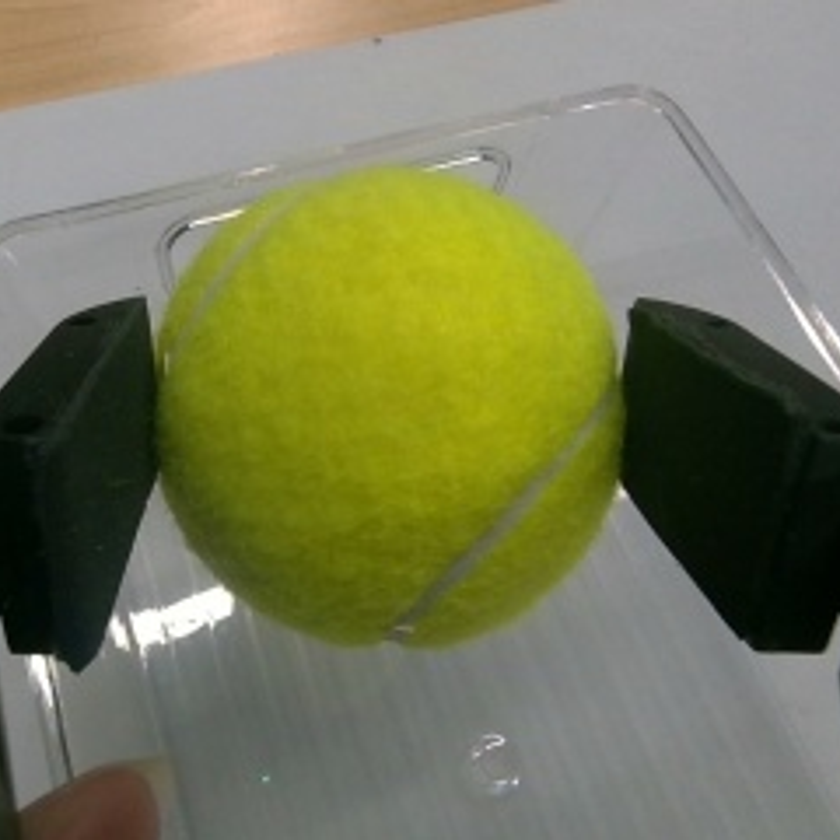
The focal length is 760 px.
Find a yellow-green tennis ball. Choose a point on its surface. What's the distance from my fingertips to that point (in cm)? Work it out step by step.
Where the fingertips would meet: at (373, 387), depth ≈ 10.8 cm
Yellow-green tennis ball: at (393, 407), depth ≈ 8.5 cm
Ahead = object depth − fingertip depth = 8.5 − 10.8 = -2.3 cm
Right of the fingertips ≈ 0.1 cm
Down from the fingertips ≈ 0.3 cm
Distance = √(ahead² + right² + down²) = √((-2.3)² + 0.1² + 0.3²) = 2.3 cm
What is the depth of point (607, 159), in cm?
26.5
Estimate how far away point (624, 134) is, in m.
0.271
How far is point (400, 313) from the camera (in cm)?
8.6
